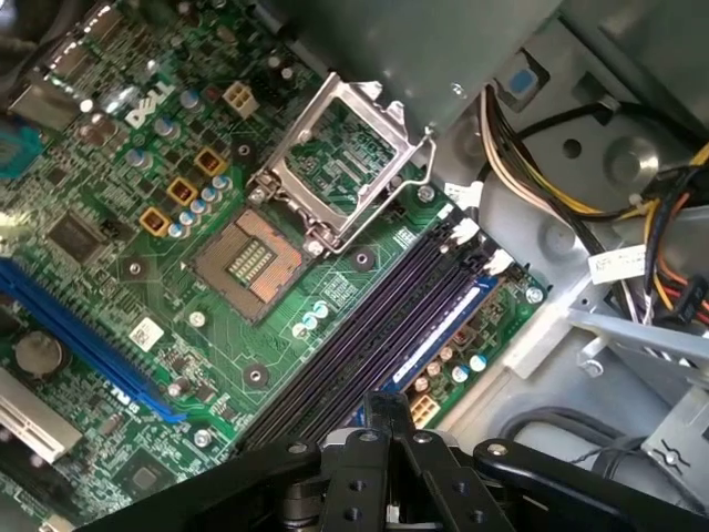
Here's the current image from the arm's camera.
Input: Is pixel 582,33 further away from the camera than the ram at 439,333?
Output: yes
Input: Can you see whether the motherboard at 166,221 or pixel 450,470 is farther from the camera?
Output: the motherboard at 166,221
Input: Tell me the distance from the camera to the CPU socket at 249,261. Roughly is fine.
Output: 0.21 metres
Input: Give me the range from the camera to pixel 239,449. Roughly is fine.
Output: 0.20 metres
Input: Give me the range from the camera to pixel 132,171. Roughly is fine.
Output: 0.20 metres
